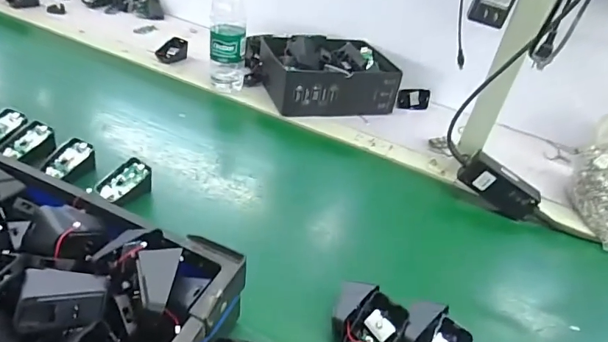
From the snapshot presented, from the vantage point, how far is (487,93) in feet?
2.035

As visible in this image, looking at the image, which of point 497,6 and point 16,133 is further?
point 16,133

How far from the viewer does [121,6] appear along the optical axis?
1.139 meters

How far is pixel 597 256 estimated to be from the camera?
24.92 inches

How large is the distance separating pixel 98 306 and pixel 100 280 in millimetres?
22

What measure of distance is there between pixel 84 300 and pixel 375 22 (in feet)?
3.168

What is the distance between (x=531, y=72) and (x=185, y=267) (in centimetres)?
72.8

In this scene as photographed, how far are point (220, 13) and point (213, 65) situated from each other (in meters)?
0.104

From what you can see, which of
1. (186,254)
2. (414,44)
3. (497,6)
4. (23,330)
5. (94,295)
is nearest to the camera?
(23,330)

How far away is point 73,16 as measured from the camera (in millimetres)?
1079

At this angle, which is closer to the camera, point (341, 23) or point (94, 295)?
point (94, 295)

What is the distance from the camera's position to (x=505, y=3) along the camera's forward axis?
0.550 metres

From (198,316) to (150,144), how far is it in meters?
0.410

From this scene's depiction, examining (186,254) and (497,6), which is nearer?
(186,254)

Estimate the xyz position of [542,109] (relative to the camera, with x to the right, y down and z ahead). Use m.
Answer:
(0.451, -0.117, 0.804)

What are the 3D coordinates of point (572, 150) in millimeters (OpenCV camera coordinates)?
(519, -39, 819)

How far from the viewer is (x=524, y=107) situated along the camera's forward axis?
0.837m

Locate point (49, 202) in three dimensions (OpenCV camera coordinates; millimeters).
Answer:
(-281, 35, 469)

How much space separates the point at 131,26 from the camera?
106.1 cm

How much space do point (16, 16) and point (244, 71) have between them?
0.621 meters

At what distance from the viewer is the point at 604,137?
29.72 inches

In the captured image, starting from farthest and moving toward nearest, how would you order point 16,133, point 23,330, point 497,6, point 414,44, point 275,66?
point 414,44
point 275,66
point 16,133
point 497,6
point 23,330

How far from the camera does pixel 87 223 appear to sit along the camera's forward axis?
41.4 cm
